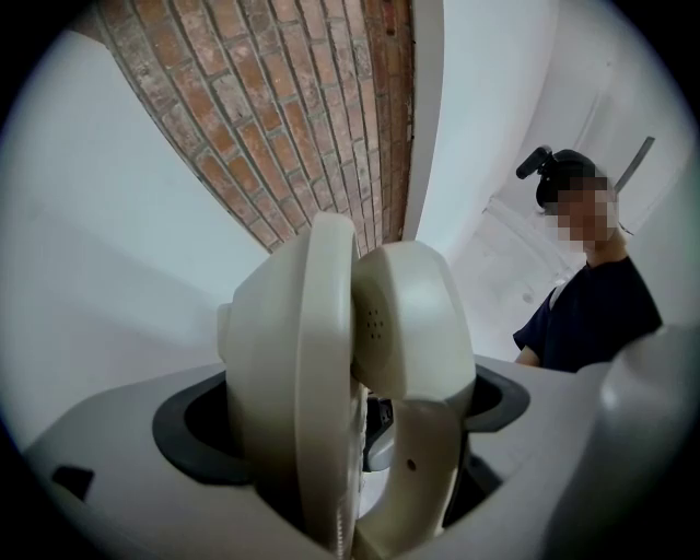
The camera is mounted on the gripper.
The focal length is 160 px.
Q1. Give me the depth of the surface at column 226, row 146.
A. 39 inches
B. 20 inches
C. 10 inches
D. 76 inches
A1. C

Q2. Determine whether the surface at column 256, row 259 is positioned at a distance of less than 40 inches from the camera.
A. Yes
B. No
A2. A

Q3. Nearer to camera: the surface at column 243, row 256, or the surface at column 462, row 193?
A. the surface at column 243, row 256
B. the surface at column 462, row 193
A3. A

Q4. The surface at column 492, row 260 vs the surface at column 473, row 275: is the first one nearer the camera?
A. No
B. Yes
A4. B

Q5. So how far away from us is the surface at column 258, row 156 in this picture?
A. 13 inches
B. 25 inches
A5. A

